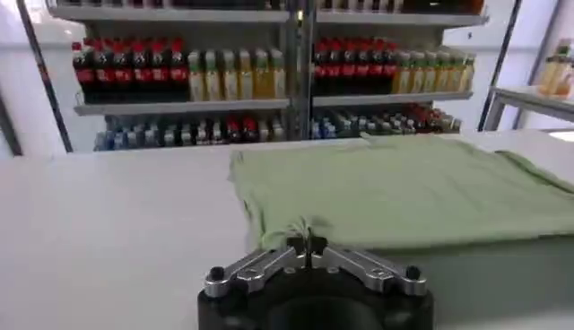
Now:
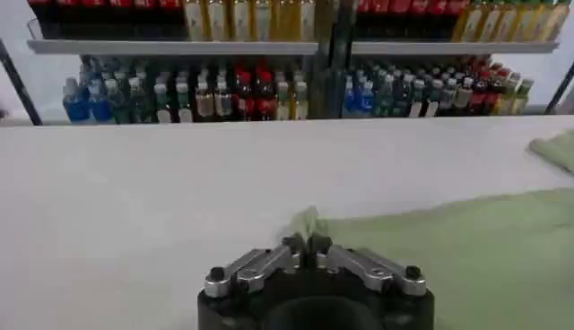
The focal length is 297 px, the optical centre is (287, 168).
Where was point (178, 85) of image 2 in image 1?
[183, 134]
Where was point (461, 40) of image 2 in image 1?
[398, 93]
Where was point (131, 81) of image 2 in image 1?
[146, 132]
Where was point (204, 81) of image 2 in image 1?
[202, 130]
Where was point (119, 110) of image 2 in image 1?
hidden
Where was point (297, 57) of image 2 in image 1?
[275, 112]
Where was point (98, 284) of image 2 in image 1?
[167, 201]
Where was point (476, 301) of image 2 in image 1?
[328, 201]
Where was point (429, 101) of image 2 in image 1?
hidden
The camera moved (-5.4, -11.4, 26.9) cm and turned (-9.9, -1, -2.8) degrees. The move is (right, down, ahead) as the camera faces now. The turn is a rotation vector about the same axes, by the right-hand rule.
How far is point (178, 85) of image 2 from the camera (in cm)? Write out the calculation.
In image 1: (183, 134)
Lens distortion: small
Corrected for the turn = (183, 134) rotated by (9.9, 1, 2.8) degrees = (188, 76)
Disparity in x = 188 - 178 = 10 px
Pixels from centre = 188 - 287 = -99 px
Depth = (focal length × move right - pixels from centre × move ahead) / disparity = (297 × (-5.4) - (-99) × 26.9) / 10 = (-1603.8 - (-2663.1)) / 10 = 1059.3 / 10 = 105.9 cm
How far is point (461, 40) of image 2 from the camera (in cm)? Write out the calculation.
In image 1: (398, 93)
Lens distortion: small
Corrected for the turn = (398, 93) rotated by (9.9, 1, 2.8) degrees = (416, 41)
Disparity in x = 416 - 461 = -45 px
Pixels from centre = 416 - 287 = 129 px
Depth = (focal length × move right - pixels from centre × move ahead) / disparity = (297 × (-5.4) - 129 × 26.9) / (-45) = (-1603.8 - 3470.1) / (-45) = -5073.9 / (-45) = 112.8 cm
